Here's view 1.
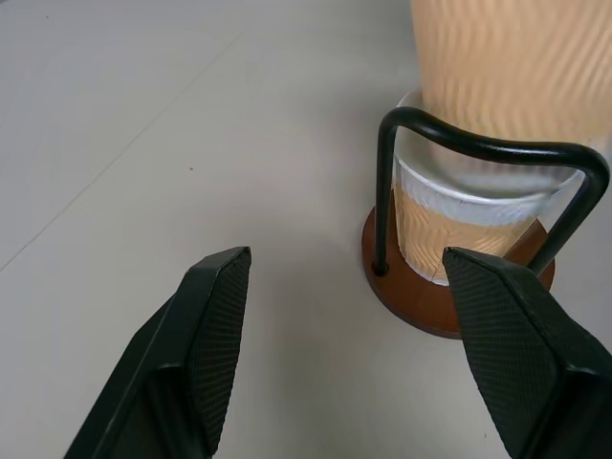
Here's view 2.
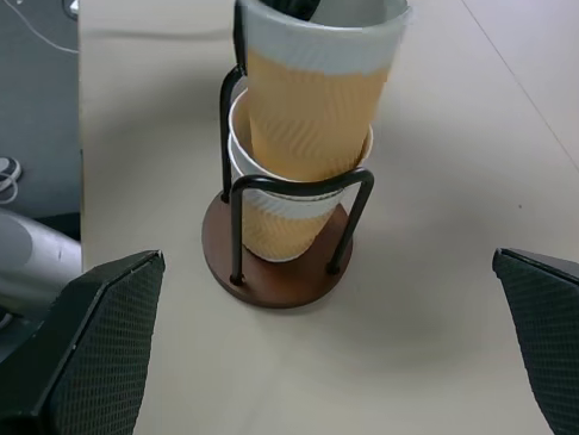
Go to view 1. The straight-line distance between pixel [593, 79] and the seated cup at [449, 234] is 82 mm.
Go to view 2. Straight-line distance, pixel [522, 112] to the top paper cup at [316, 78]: 330 mm.
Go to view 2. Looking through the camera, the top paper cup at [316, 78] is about 180 mm away.
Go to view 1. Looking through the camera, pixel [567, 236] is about 147 mm away.
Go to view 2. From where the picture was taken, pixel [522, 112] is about 435 mm away.
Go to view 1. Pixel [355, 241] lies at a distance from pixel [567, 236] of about 131 mm.
